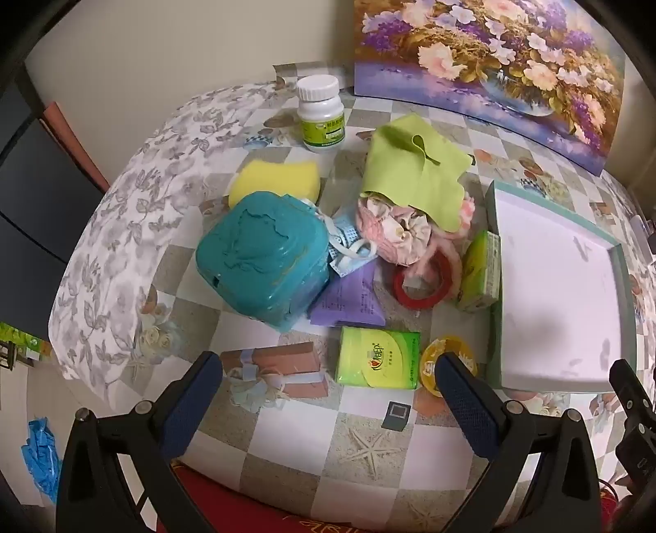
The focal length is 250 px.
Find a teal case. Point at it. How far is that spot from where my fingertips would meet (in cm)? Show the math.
Where the fingertips would meet: at (326, 347), depth ~ 13.1 cm
Teal case: at (263, 258), depth ~ 14.3 cm
Forward = object depth - fingertip depth = 14.3 - 13.1 = 1.2 cm
Right of the fingertips ~ -3.7 cm
Down from the fingertips ~ -4.8 cm
Total distance = sqrt(forward**2 + right**2 + down**2) = sqrt(1.2**2 + (-3.7)**2 + (-4.8)**2) = 6.2 cm
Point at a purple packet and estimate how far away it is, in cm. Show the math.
Pixel: (349, 300)
Edge pixels: (314, 303), (374, 293)
Size in the image = sqrt((374 - 314)**2 + (303 - 293)**2) = 61 px
Actual size ~ 4.9 cm
Depth = focal length * actual size / size in the image = 250 * 4.9 / 61 = 20.1 cm
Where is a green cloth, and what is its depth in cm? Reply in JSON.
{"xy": [415, 167], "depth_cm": 15.8}
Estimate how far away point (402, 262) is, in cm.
17.6
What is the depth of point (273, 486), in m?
0.160
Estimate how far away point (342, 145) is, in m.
0.303
